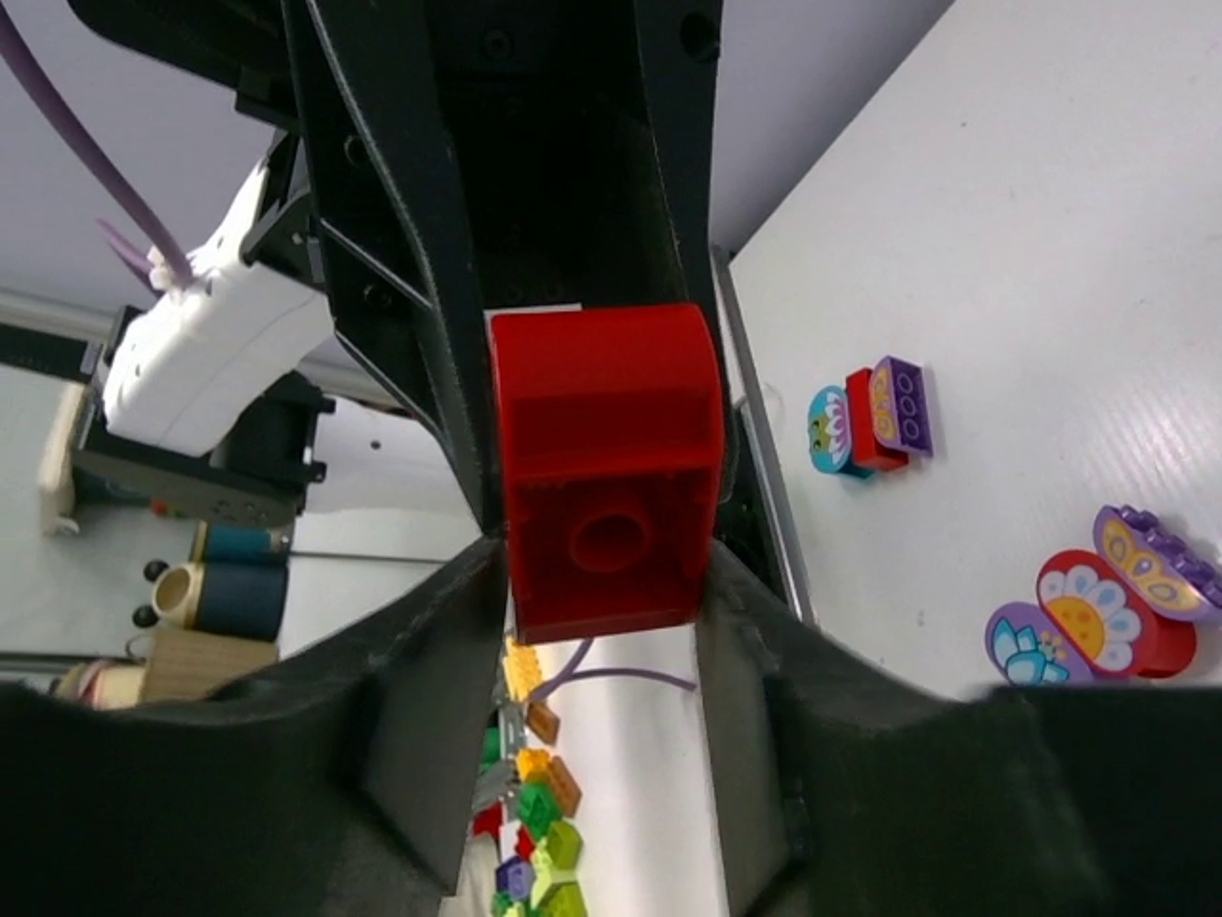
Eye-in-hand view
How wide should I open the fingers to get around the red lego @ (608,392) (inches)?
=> Close to 1.2 inches.
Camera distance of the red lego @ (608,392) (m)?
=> Roughly 0.104 meters.
